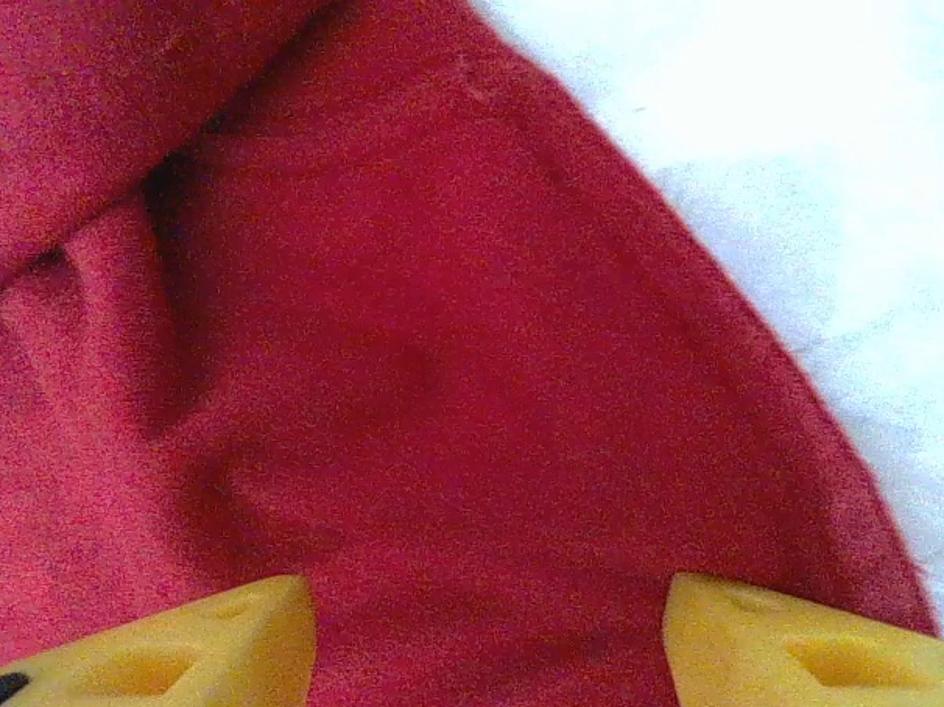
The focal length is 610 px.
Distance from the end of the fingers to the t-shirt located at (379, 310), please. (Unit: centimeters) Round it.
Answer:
5 cm
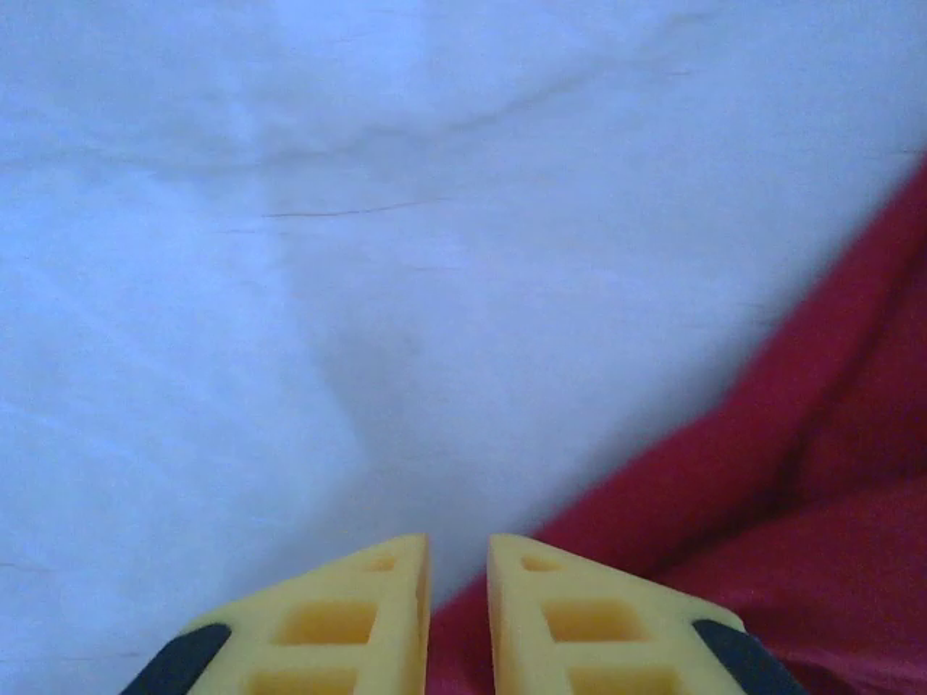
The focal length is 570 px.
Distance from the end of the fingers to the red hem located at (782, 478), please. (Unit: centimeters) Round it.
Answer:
8 cm
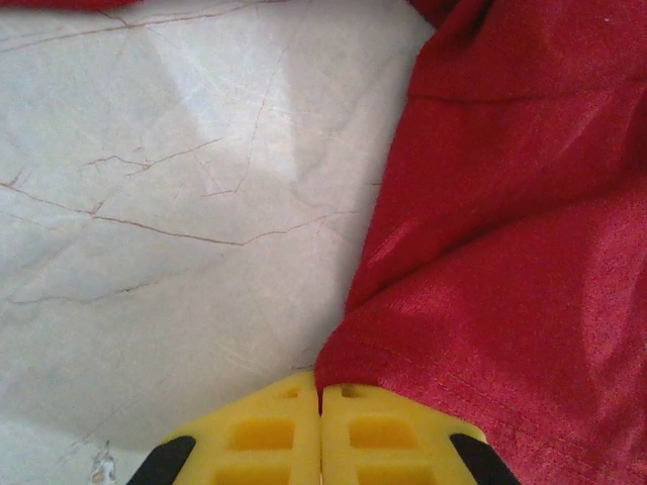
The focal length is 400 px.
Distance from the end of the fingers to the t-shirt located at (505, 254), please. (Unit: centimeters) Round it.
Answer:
6 cm
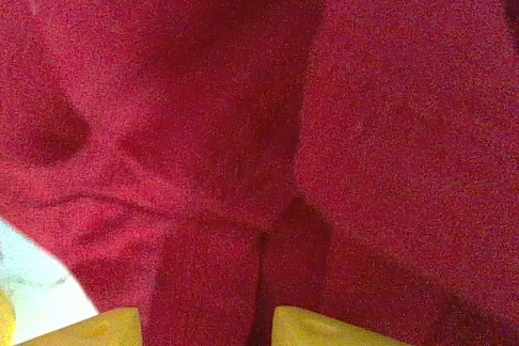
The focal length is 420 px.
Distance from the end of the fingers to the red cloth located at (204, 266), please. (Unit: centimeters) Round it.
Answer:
3 cm
